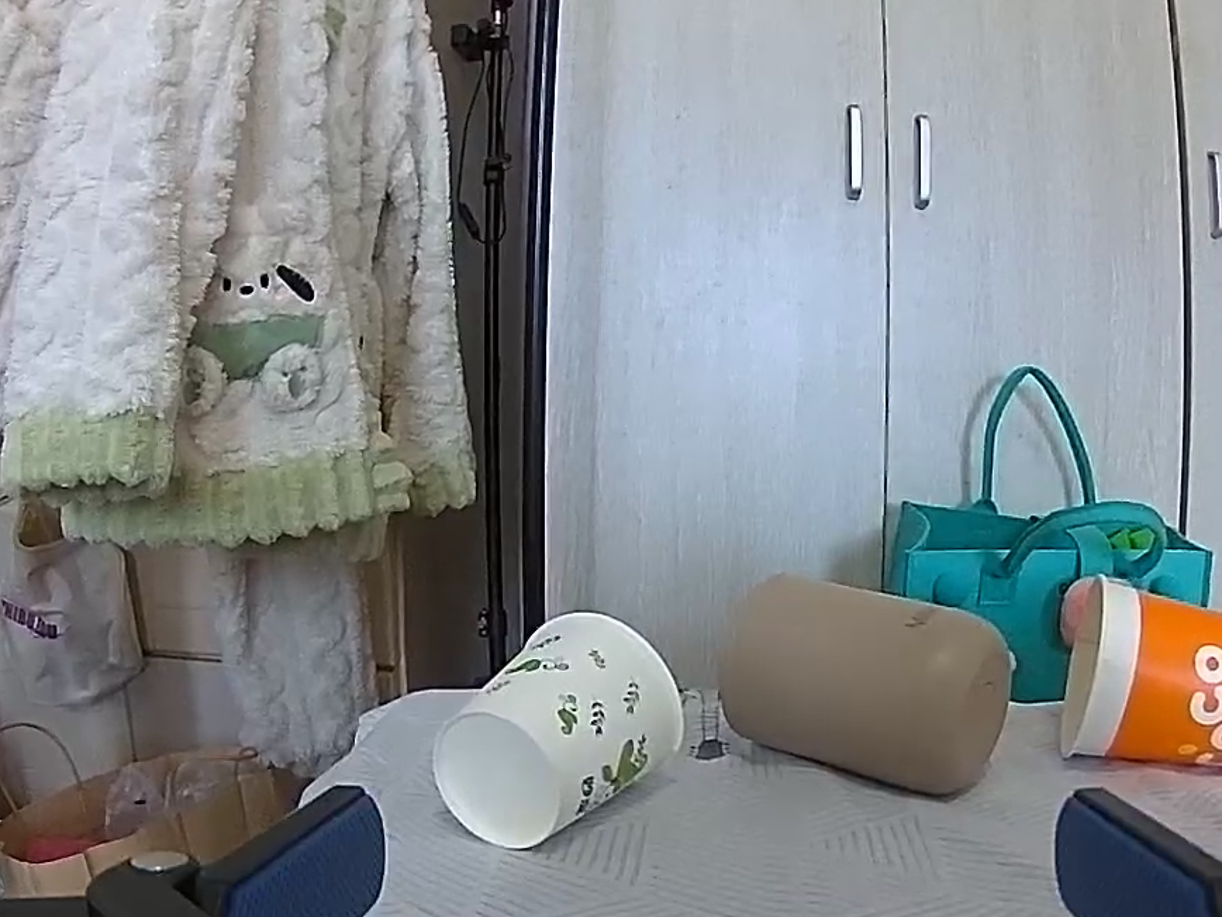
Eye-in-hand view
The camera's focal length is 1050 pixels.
If a marble started at the teal bag seen at (1004,568) and rolled straight toward the left edge of the photo, would it cross the photo's centre line? Yes.
In the picture, if the white paper cup seen at (582,714) slid a little to the left, would the sideways gap between the white paper cup seen at (582,714) and the orange cup seen at (1169,682) widen? Yes.
Put a dot at the midpoint of the white paper cup seen at (582,714) and the orange cup seen at (1169,682): is the white paper cup seen at (582,714) to the dot's left or right? Left.
After a quarter turn to the right, which edge would the teal bag seen at (1004,568) be closer to, the bottom or top? Bottom.
